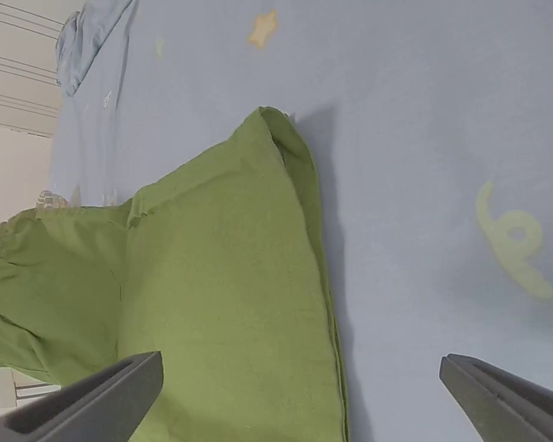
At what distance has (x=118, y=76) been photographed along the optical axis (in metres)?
0.496

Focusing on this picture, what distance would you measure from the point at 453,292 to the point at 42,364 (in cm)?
39.8

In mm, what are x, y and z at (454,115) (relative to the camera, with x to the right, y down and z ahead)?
(80, -48, 121)

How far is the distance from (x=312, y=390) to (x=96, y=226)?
311 millimetres

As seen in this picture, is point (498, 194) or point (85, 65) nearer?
point (498, 194)

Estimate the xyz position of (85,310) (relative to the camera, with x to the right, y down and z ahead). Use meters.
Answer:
(-0.226, 0.105, 0.323)

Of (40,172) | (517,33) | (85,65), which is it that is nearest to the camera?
(517,33)

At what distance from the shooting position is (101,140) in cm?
50.8

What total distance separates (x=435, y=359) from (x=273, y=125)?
0.144 m

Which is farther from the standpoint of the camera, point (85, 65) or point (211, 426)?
point (85, 65)

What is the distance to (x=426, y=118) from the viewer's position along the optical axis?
13.1cm

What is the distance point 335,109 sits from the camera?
6.58 inches

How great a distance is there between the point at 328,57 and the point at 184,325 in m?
0.218

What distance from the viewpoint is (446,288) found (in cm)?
11.9

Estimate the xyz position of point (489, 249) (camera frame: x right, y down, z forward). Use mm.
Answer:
(86, 12, 108)

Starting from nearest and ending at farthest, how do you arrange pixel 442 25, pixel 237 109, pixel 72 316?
pixel 442 25 → pixel 237 109 → pixel 72 316

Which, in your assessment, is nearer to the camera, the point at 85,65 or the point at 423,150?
the point at 423,150

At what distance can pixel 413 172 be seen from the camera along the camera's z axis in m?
0.133

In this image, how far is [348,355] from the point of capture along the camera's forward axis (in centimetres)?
14.8

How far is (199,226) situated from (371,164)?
0.440ft

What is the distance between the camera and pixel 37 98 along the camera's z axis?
160.0 cm

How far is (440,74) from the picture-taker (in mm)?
126

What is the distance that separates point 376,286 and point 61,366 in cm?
34.9
